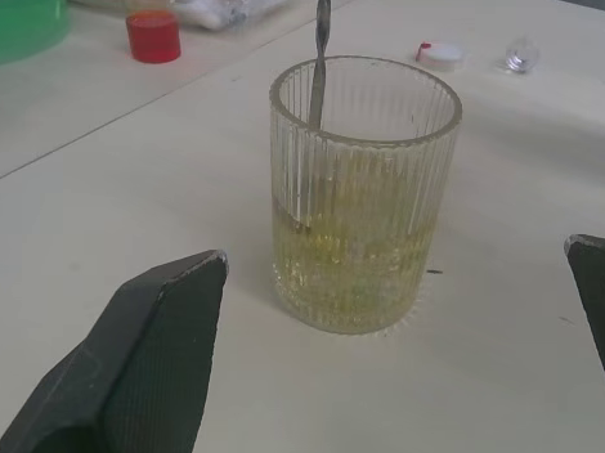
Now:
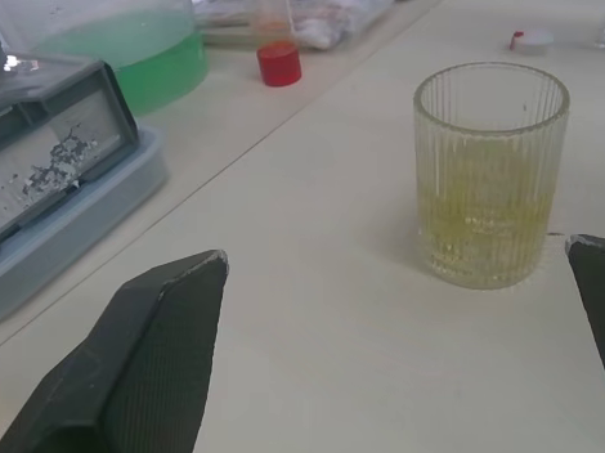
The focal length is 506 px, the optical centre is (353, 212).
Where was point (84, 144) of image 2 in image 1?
out of view
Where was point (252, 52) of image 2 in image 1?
[123, 18]
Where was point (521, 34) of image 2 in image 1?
[429, 45]
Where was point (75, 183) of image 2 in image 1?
out of view
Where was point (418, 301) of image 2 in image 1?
[263, 344]
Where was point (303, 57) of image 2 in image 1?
[185, 34]
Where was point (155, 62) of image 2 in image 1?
out of view
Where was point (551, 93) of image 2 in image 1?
[442, 103]
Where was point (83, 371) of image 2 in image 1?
on the gripper
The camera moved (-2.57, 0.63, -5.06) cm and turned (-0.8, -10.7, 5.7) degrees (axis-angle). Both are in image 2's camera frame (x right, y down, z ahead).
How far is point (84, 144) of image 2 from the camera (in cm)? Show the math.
In image 1: out of view, so can't triangulate
Depth ≈ 30.8 cm
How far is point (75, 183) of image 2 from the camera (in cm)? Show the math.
In image 1: out of view, so can't triangulate
Depth ≈ 30.5 cm
